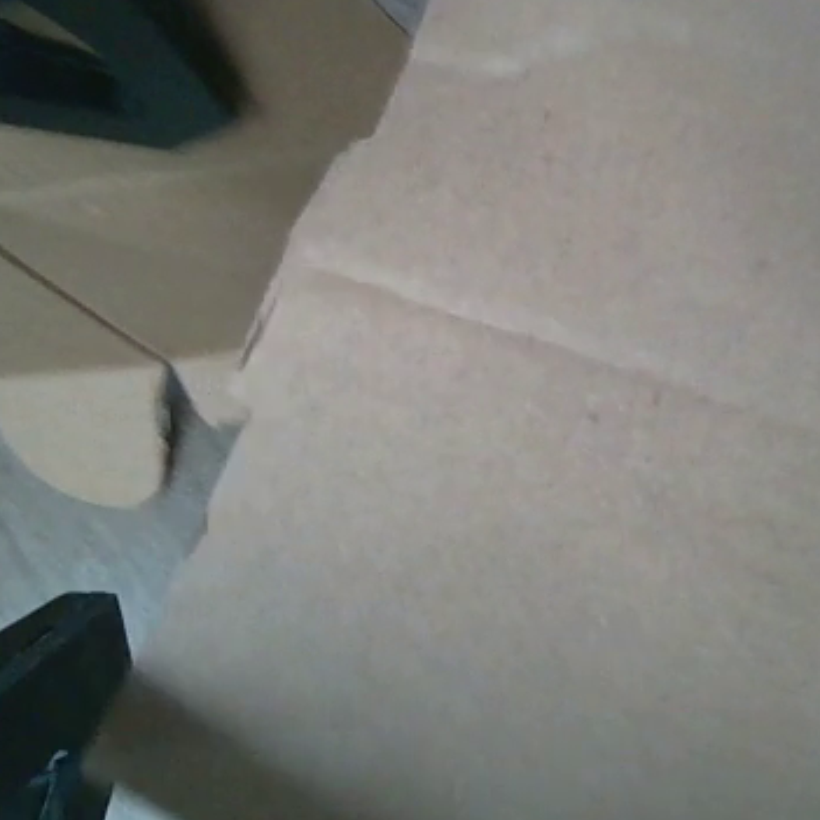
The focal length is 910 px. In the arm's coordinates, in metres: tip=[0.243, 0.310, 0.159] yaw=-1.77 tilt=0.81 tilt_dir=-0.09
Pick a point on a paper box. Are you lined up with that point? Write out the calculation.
Paper box: pixel (571, 582)
Going straight down, the gripper lands at: (480, 649)
Offset right in the image ≈ 0.010 m
Offset up in the image ≈ 0.004 m
Image right, in the arm's axes = (cos(yaw), sin(yaw)) = (cos(-1.77), sin(-1.77)) = (-0.198, -0.980)
Image up, in the arm's axes = (-sin(yaw), cos(yaw)) = (0.980, -0.198)
Move = offset right × image right + offset up × image up = 0.010 × (-0.198, -0.980) + 0.004 × (0.980, -0.198) = (0.002, -0.011) m
Goal = tip + move = (0.243, 0.310) + (0.002, -0.011) = (0.245, 0.299) m
Length of the move = √(0.002² + (-0.011)²) = 0.011 m
Lined up (within 0.02 m)? 0.011 < 0.02, so yes
